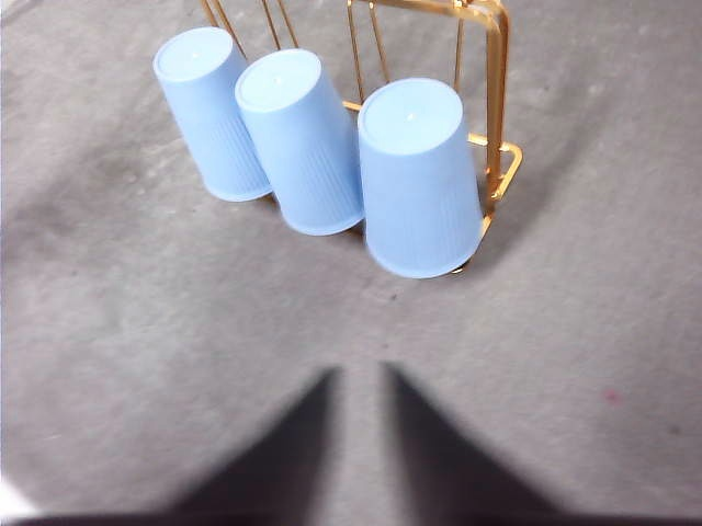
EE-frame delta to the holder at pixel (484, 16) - Right: 6.4 centimetres, up: 9.7 centimetres, forward: 18.0 centimetres.
